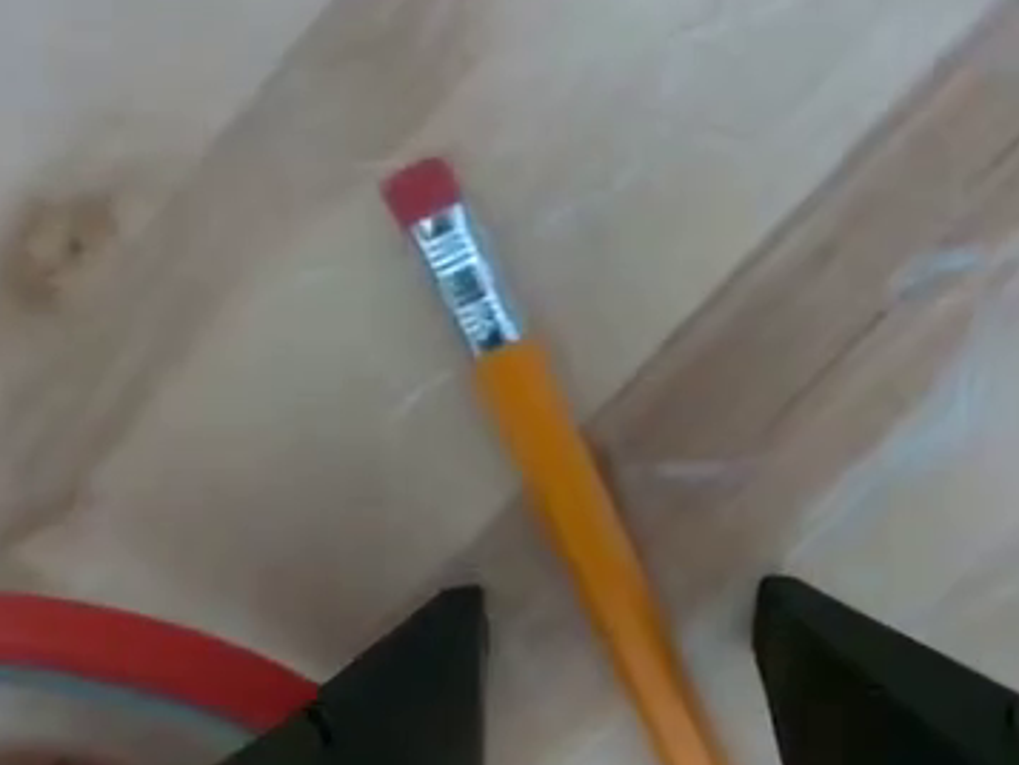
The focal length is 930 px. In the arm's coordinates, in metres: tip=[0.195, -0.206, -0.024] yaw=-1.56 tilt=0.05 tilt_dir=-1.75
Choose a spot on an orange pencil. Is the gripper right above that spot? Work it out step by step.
Orange pencil: pixel (566, 500)
Where the gripper would land: (615, 613)
Gap right in the image ≈ -0.007 m
Gap up in the image ≈ 0.021 m
Image right, in the arm's axes = (cos(yaw), sin(yaw)) = (cos(-1.56), sin(-1.56)) = (0.011, -1.000)
Image up, in the arm's axes = (-sin(yaw), cos(yaw)) = (1.000, 0.011)
Move = gap right × image right + gap up × image up = -0.007 × (0.011, -1.000) + 0.021 × (1.000, 0.011) = (0.021, 0.007) m
Goal = tip + move = (0.195, -0.206) + (0.021, 0.007) = (0.216, -0.199) m
Length of the move = √(0.021² + 0.007²) = 0.022 m
Lined up (within 0.02 m)? 0.022 ≥ 0.02, so no
